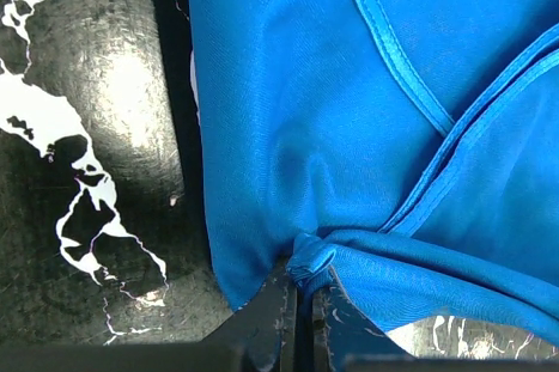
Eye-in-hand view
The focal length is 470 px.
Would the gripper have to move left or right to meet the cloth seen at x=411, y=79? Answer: right
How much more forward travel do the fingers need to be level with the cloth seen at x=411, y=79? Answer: 5.9 cm
